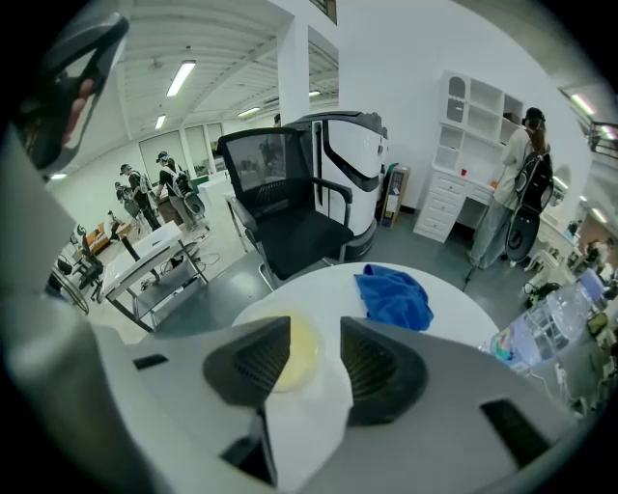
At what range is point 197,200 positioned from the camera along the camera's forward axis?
1.990 meters

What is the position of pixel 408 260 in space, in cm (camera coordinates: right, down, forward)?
(84.1, 14.2, 116.3)

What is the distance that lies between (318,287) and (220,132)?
7.113 metres

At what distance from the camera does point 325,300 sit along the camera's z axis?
0.233 metres

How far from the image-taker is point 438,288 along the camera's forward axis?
0.745ft

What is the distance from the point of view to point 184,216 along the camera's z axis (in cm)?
210.9

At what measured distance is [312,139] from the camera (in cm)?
79.0

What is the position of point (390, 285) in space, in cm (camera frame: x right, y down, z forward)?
(11.6, 6.2, 20.4)

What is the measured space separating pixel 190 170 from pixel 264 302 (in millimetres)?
6512

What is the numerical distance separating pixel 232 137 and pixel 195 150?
19.961ft

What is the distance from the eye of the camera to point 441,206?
1171 millimetres

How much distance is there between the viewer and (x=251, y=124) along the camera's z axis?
4464 millimetres

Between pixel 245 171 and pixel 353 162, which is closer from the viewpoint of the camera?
pixel 245 171

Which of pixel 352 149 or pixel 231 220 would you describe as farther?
pixel 231 220

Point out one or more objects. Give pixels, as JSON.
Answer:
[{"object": "black mesh chair", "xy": [280, 207]}, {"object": "cup", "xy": [298, 352]}]

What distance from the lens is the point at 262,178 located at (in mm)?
749

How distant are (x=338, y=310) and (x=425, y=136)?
2173 mm

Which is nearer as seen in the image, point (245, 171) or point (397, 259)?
point (245, 171)
